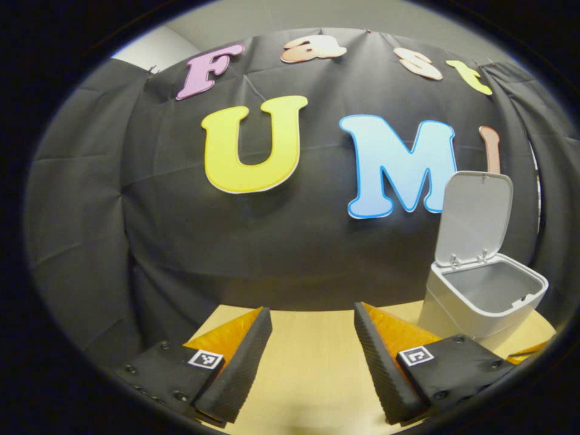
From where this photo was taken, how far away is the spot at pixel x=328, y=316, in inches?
22.8 inches.
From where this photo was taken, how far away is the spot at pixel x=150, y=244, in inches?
25.2 inches.
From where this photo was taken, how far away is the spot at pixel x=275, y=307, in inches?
24.6 inches.
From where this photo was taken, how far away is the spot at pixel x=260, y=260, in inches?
23.5 inches.
